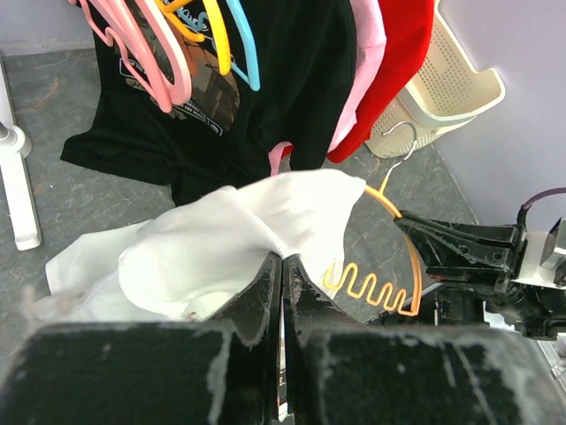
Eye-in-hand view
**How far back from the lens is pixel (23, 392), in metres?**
It's about 0.030 m away.

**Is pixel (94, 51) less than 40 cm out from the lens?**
no

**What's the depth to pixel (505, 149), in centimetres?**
Roughly 77.3 cm from the viewpoint.

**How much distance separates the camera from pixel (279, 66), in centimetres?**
I'd say 39.5 cm.

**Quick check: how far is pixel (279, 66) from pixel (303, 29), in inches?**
Estimated: 2.1 in.

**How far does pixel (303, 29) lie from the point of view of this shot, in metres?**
Close to 0.354 m.

